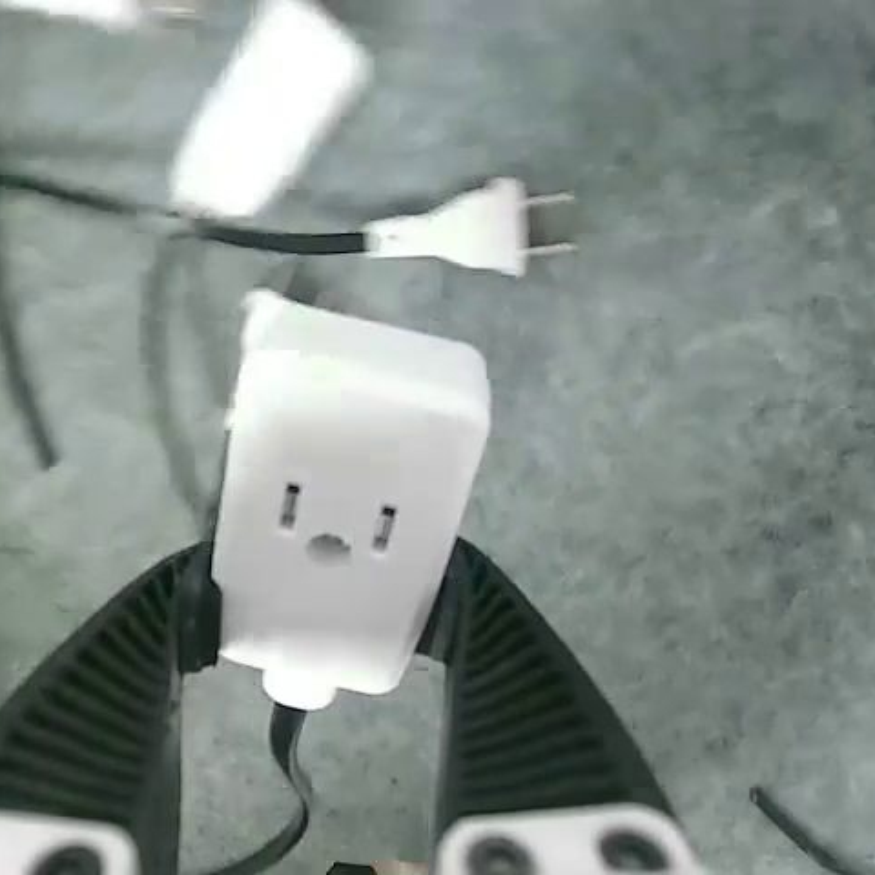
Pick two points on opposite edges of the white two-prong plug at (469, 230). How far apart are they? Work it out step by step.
Physical size ≈ 2.0 cm
Edges: (464, 267), (475, 188)
Apparent size = sqrt((475 - 464)^2 + (267 - 188)^2) = 80 px
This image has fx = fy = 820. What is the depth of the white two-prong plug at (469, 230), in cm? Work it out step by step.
Depth = focal length * physical size / apparent size = 820 * 2.0 / 80 = 20.5 cm
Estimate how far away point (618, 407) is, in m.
0.24
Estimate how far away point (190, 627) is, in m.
0.11
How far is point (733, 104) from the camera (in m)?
0.21
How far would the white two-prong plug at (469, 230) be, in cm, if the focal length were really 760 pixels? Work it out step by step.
Depth = focal length * physical size / apparent size = 760 * 2.0 / 80 = 19.0 cm
